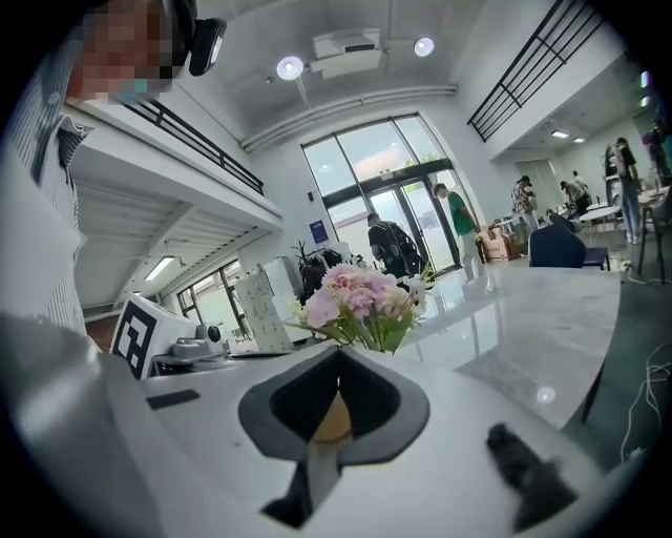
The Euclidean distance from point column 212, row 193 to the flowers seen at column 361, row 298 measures 2.3 metres.
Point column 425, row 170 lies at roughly 3.4 metres from the camera.
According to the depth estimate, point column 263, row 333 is 3.2 metres from the camera.
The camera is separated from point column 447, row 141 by 3.0 metres.
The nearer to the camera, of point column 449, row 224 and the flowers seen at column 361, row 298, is the flowers seen at column 361, row 298.
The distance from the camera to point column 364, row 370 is 0.1 metres.
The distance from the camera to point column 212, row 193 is 1.5 metres.
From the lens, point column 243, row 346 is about 3.5 metres away.
